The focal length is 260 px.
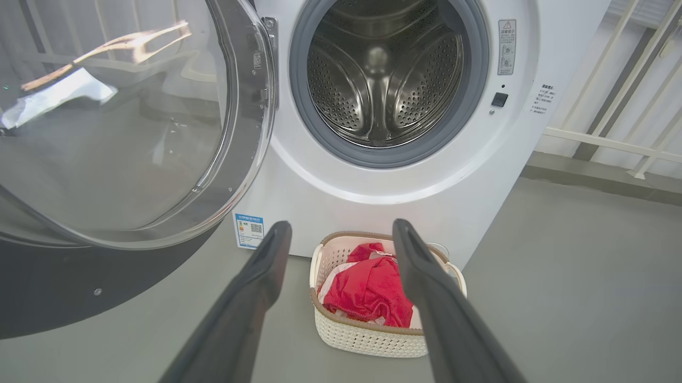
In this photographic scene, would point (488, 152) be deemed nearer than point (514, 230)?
Yes

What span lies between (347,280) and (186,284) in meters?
0.351

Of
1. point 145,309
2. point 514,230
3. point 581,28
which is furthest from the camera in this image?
point 514,230

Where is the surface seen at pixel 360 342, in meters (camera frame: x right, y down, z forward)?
(0.036, 0.265, 0.478)

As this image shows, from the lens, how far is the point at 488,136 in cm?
48.7

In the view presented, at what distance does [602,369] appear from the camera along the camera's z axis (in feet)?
1.877

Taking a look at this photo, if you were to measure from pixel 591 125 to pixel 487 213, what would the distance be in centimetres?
133.7

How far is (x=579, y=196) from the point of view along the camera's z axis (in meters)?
1.271

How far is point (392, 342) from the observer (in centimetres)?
46.4

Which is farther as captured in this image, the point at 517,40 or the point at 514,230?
the point at 514,230

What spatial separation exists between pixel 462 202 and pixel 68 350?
0.780 meters

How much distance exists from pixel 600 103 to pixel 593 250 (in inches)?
31.92

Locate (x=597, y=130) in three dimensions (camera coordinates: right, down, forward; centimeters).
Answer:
(131.7, -36.9, 125.9)

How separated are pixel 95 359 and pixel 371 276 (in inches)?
19.81

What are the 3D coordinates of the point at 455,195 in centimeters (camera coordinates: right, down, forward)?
(23.8, -1.4, 53.8)

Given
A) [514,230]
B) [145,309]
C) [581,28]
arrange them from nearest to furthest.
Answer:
[581,28] → [145,309] → [514,230]

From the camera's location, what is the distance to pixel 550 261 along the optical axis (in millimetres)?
870

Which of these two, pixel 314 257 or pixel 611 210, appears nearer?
pixel 314 257

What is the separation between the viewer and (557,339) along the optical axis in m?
0.621

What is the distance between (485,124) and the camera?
0.477 meters

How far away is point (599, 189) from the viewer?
4.282 feet

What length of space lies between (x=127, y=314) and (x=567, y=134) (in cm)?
187.8

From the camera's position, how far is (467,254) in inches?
23.75
